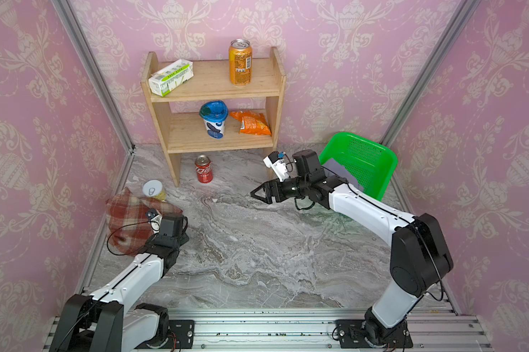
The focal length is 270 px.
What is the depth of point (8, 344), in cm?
63.1
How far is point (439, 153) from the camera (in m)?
0.932
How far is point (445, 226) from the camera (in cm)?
90.5
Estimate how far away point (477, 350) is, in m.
0.734
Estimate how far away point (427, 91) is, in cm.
98.8
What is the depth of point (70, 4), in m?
0.809
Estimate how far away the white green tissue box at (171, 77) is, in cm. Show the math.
Endpoints: (149, 90), (193, 64)
Actual span ≈ 15.3 cm
Span in the image = √((193 - 149)² + (90 - 64)²) = 51 px
Depth = focal length · actual span / span in the image = 270 · 15.3 / 51 = 81.0 cm
